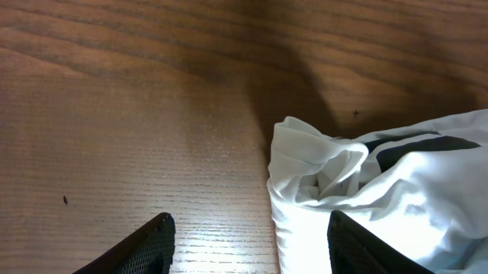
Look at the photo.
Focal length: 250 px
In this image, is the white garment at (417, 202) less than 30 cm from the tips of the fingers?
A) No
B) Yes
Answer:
B) Yes
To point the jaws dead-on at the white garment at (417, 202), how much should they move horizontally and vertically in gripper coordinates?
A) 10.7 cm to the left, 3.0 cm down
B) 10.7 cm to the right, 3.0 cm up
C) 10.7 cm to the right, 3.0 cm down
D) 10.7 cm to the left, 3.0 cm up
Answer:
C) 10.7 cm to the right, 3.0 cm down
